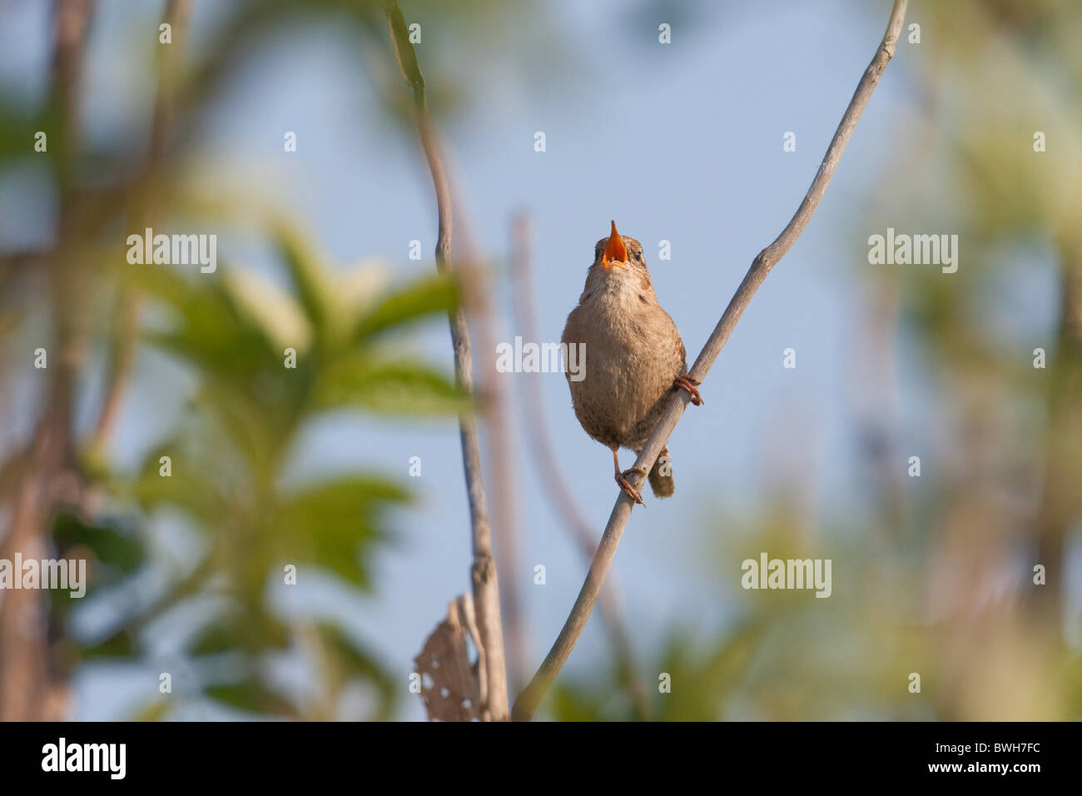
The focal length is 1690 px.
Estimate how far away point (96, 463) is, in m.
0.538
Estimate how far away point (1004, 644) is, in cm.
65.2
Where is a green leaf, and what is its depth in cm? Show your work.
Location: (389, 388)
Endpoints: (320, 382), (468, 395)
Apparent size = √((468 - 320)² + (395 - 382)²) = 149 px
True size ≈ 4.5 cm
Depth = focal length × true size / apparent size = 1690 × 4.5 / 149 = 51.0 cm
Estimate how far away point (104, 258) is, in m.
0.489
